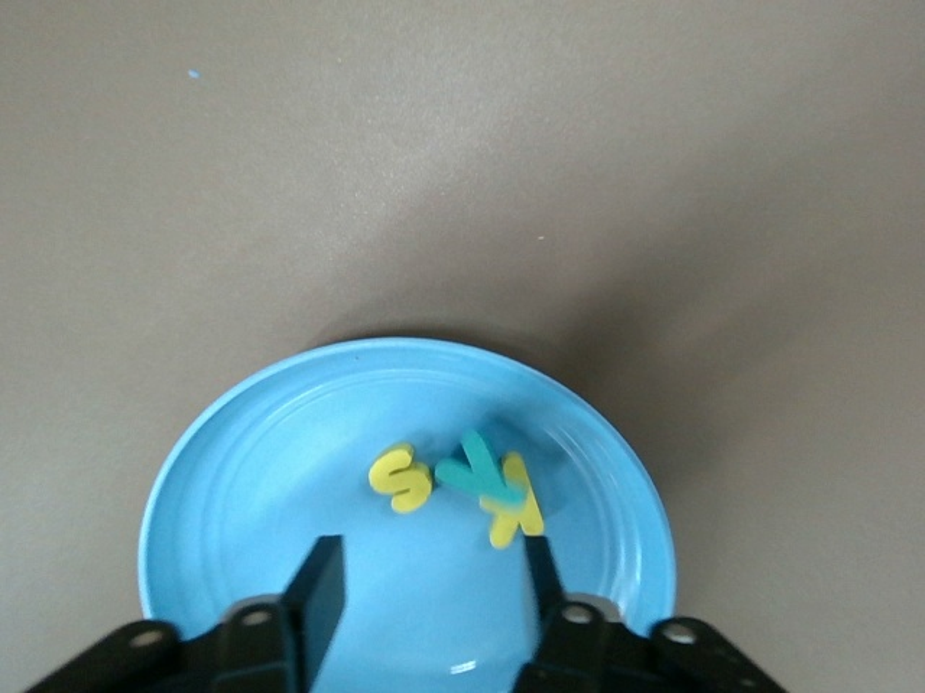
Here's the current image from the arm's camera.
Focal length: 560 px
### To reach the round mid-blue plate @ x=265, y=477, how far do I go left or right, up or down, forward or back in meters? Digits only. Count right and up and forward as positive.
(-0.068, 0.010, 0.052)

